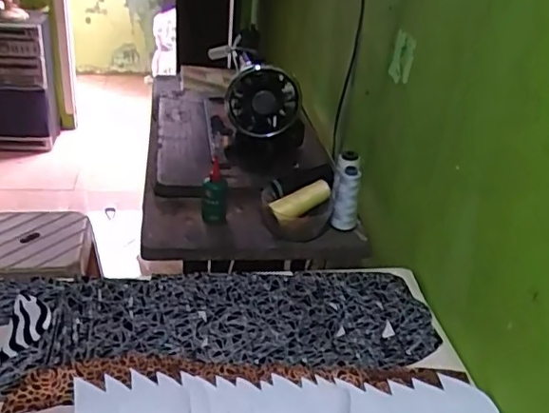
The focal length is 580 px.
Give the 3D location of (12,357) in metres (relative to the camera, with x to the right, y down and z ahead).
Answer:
(-0.317, 0.182, 0.701)

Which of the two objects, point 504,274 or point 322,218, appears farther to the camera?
point 322,218

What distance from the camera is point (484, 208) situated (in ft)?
2.479

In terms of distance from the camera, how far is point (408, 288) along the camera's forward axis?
884 mm

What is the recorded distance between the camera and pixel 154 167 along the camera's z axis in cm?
120.3

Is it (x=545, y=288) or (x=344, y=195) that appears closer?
(x=545, y=288)

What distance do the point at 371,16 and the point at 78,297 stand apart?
74.8 cm

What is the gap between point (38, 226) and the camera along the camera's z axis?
1569 millimetres

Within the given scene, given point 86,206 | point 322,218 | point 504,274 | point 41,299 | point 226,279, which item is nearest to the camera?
point 504,274

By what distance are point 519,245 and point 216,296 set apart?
1.329 feet

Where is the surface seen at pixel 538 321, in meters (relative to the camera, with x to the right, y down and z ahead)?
(0.282, 0.123, 0.621)

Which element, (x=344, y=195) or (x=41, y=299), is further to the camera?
(x=344, y=195)

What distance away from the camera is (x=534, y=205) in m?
0.642

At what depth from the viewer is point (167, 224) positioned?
103.7 centimetres

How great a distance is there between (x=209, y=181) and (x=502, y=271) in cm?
50.6

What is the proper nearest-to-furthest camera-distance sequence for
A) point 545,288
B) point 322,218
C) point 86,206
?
1. point 545,288
2. point 322,218
3. point 86,206

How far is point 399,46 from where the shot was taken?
101.5 cm

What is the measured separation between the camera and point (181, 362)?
718mm

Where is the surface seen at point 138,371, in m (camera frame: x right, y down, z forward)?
(-0.164, 0.199, 0.699)

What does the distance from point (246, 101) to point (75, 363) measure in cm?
59.4

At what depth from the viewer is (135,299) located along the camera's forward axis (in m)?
0.799

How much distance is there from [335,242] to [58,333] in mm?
508

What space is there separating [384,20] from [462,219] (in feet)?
1.543
